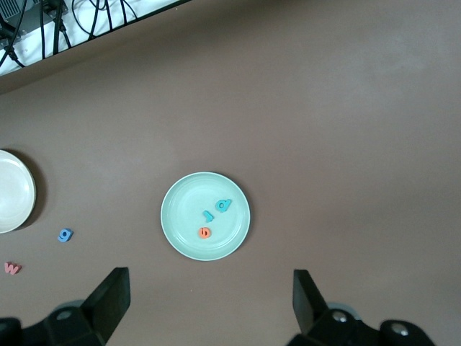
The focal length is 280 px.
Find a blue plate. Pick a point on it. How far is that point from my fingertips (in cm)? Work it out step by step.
Where the fingertips would meet: pixel (213, 275), depth ≈ 16.4 cm
Blue plate: pixel (196, 194), depth ≈ 63.0 cm
Forward = object depth - fingertip depth = 63.0 - 16.4 = 46.6 cm
Right of the fingertips ≈ -7.0 cm
Down from the fingertips ≈ -1.5 cm
Distance = √(forward² + right² + down²) = √(46.6² + (-7.0)² + (-1.5)²) = 47.1 cm
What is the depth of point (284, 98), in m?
0.609
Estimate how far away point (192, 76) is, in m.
0.620
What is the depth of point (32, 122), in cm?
65.3
